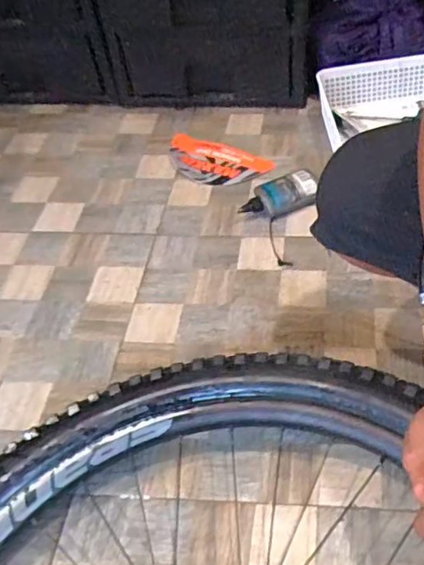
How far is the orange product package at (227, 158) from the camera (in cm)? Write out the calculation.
Opposite edges: (170, 142), (274, 169)
Physical size: about 18.5 cm
Size in pixels = sqrt((274 - 170)^2 + (169 - 142)^2) = 107 px
Focal length: about 570 px
Distance = focal length * physical size / size in pixels = 570 * 18.5 / 107 = 98.6 cm
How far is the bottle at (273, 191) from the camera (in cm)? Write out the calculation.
Opposite edges: (238, 212), (317, 183)
Physical size: about 13.3 cm
Size in pixels = sqrt((317 - 238)^2 + (212 - 183)^2) = 84 px
Distance = focal length * physical size / size in pixels = 570 * 13.3 / 84 = 90.2 cm
